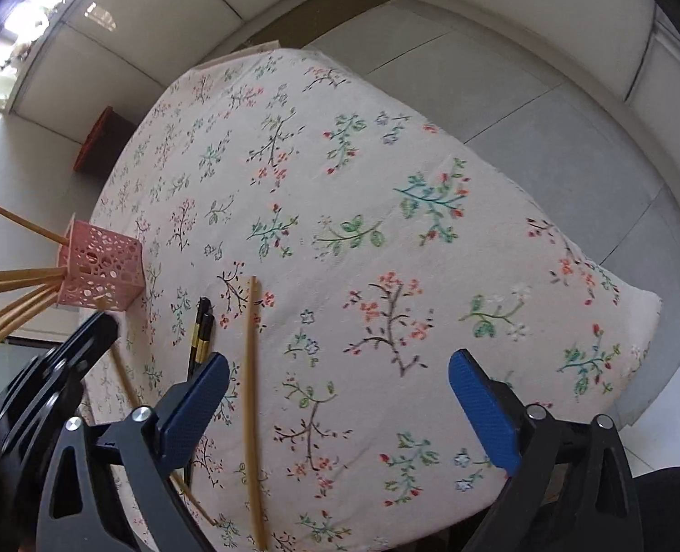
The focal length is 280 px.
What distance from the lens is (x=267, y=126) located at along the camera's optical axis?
21.9 cm

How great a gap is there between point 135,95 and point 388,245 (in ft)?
3.955

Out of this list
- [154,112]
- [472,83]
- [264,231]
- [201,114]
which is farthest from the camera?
[472,83]

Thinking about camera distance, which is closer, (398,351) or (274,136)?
(398,351)

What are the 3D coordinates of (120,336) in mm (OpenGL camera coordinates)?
(-282, -77, -273)

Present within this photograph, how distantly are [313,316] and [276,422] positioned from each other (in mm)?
78

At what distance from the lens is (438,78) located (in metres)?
0.446

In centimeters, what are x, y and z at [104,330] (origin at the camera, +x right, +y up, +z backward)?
(-13.6, -3.1, -11.7)

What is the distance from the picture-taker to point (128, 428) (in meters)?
0.055

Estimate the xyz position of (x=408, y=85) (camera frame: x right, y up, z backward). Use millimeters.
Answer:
(141, 395, -471)

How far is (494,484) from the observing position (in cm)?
10.8

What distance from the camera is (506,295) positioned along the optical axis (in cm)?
12.7

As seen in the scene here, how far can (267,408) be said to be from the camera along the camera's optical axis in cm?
17.1

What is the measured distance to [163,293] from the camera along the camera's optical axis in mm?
239

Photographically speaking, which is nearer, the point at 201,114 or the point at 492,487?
the point at 492,487

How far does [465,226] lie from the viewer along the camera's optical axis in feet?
0.466

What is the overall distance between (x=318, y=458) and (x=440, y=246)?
0.149m

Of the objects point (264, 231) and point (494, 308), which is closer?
point (494, 308)

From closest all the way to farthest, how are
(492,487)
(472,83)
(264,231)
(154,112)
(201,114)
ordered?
(492,487)
(264,231)
(201,114)
(154,112)
(472,83)

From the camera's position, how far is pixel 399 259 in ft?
0.506

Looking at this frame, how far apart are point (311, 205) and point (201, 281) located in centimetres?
11.5

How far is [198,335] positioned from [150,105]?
1151 millimetres

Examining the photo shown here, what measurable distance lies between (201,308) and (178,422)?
0.150m
